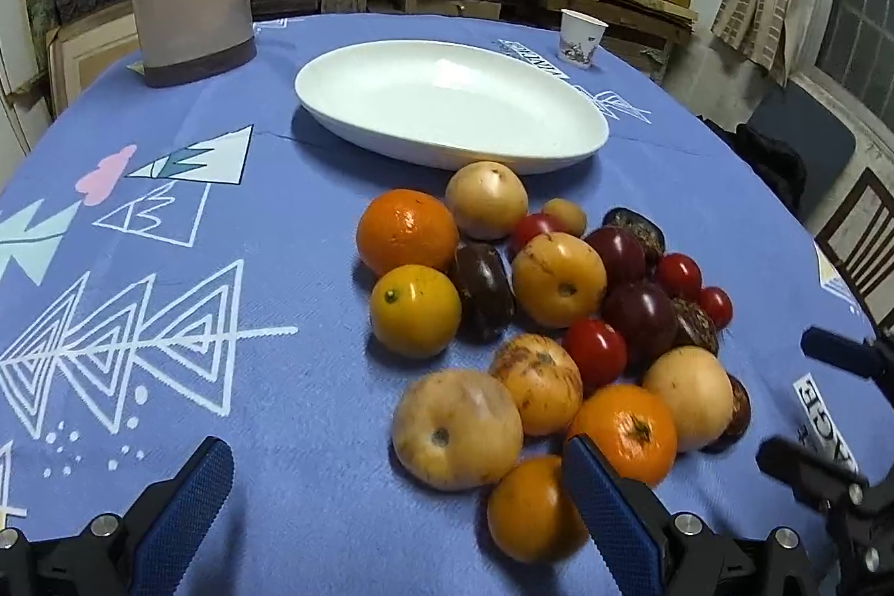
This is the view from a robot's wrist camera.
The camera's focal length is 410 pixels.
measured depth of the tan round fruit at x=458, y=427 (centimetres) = 12.3
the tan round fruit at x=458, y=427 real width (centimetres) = 4.3
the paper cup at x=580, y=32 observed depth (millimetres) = 438
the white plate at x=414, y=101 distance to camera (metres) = 0.320
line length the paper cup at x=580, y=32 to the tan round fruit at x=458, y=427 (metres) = 0.606
